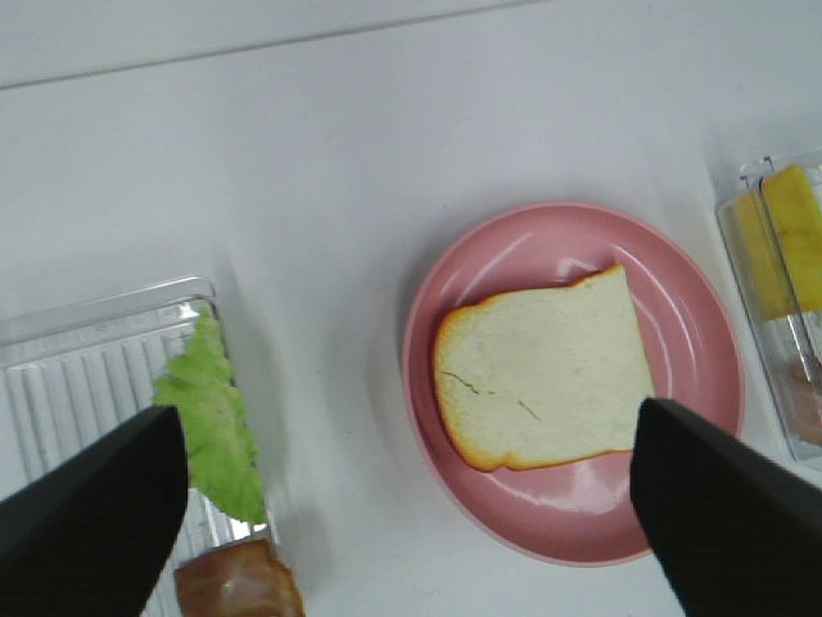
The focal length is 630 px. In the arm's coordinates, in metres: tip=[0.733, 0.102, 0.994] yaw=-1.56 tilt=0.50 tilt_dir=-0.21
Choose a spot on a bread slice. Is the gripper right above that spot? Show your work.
Bread slice: at (543, 382)
Spot straight below the gripper: (344, 387)
Gap right in the picture ≈ 0.116 m
Gap up in the picture ≈ 0.005 m
Picture right, in the arm's axes = (cos(yaw), sin(yaw)) = (cos(-1.56), sin(-1.56)) = (0.011, -1.000)
Picture up, in the arm's axes = (-sin(yaw), cos(yaw)) = (1.000, 0.011)
Move = gap right · picture right + gap up · picture up = 0.116 · (0.011, -1.000) + 0.005 · (1.000, 0.011) = (0.006, -0.116) m
Goal = tip + move = (0.733, 0.102) + (0.006, -0.116) = (0.739, -0.014) m
Distance to move = √(0.006² + (-0.116)²) = 0.116 m
Lined up (within 0.02 m)? 0.116 ≥ 0.02, so no
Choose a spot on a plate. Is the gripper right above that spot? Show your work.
Plate: at (569, 514)
Spot straight below the gripper: (344, 387)
Gap right in the picture ≈ 0.136 m
Gap up in the picture ≈ -0.072 m
Picture right, in the arm's axes = (cos(yaw), sin(yaw)) = (cos(-1.56), sin(-1.56)) = (0.011, -1.000)
Picture up, in the arm's axes = (-sin(yaw), cos(yaw)) = (1.000, 0.011)
Move = gap right · picture right + gap up · picture up = 0.136 · (0.011, -1.000) + (-0.072) · (1.000, 0.011) = (-0.071, -0.137) m
Goal = tip + move = (0.733, 0.102) + (-0.071, -0.137) = (0.662, -0.035) m
Distance to move = √((-0.071)² + (-0.137)²) = 0.154 m
Lined up (within 0.02 m)? 0.154 ≥ 0.02, so no
